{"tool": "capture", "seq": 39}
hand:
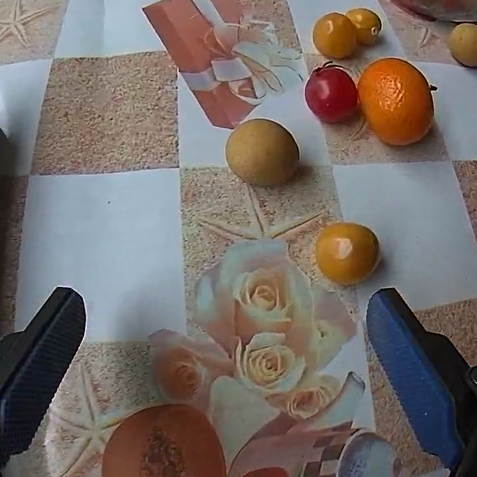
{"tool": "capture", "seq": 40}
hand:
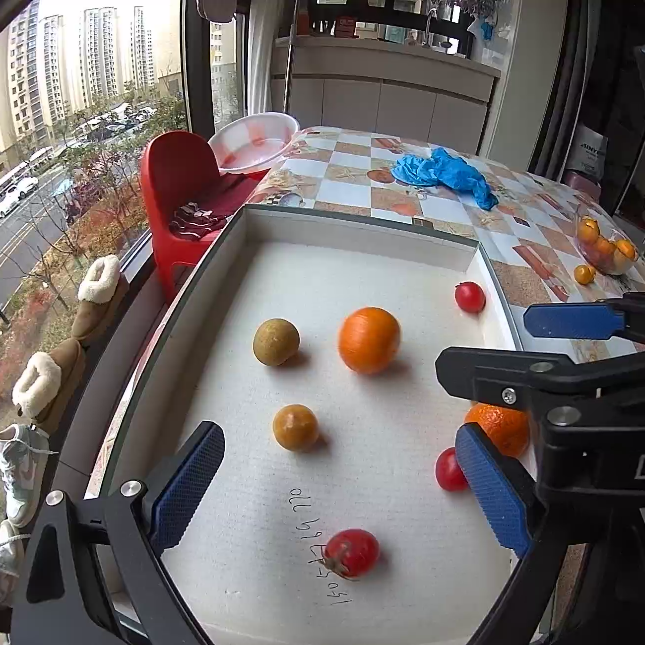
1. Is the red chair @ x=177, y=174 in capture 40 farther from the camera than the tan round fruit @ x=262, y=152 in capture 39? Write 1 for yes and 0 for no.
1
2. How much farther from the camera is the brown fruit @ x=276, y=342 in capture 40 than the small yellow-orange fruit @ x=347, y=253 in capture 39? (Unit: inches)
1.3
